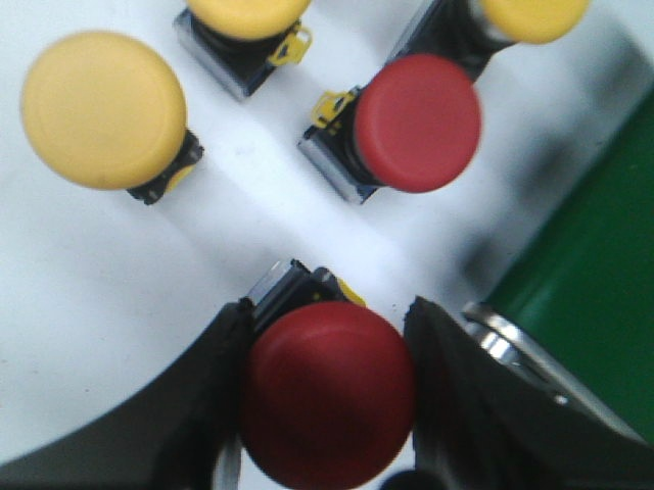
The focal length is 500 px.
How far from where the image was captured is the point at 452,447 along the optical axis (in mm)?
89

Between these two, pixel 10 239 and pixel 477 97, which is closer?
pixel 477 97

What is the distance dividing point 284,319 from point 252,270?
9.7 centimetres

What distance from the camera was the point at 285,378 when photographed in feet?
0.344

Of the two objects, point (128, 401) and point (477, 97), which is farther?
point (477, 97)

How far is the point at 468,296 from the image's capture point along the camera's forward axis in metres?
0.228

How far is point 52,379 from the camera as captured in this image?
7.56 inches

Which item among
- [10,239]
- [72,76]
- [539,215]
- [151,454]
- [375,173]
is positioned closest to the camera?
[151,454]

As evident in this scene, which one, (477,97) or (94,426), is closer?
(94,426)

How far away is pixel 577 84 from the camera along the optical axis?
0.238 meters

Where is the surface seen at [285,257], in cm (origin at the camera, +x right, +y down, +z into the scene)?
(-1.8, 1.5, 21.0)

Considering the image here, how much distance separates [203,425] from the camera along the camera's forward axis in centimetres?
8.0

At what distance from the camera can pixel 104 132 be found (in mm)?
123

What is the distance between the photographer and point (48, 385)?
0.192m

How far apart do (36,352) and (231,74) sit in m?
0.127

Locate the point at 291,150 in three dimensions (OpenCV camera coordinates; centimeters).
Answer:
(-1.5, -3.0, 20.9)

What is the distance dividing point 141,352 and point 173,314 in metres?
0.019

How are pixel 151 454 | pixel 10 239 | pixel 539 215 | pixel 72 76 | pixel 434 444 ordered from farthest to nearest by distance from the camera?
pixel 539 215 > pixel 10 239 > pixel 72 76 > pixel 434 444 > pixel 151 454

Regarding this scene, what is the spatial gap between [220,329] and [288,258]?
4.12 inches

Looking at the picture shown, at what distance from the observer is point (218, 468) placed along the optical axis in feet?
0.296

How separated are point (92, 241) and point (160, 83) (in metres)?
0.094

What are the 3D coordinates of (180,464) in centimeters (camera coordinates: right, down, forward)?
(-2.0, 3.2, 6.7)

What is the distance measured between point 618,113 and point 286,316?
21.1 cm
